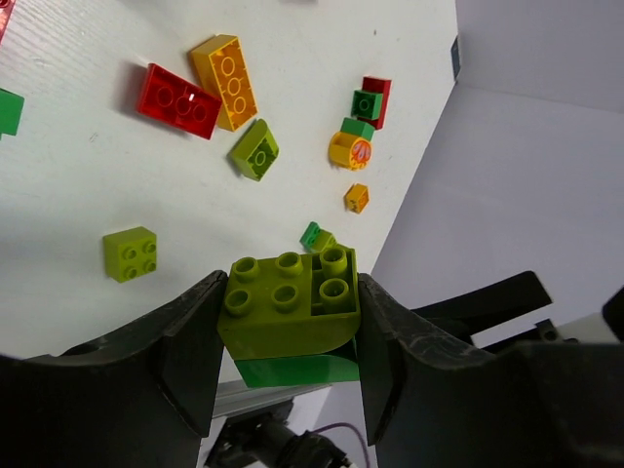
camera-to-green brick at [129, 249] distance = 27 centimetres
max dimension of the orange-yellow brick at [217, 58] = 7 centimetres
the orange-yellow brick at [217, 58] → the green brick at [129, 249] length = 15 centimetres
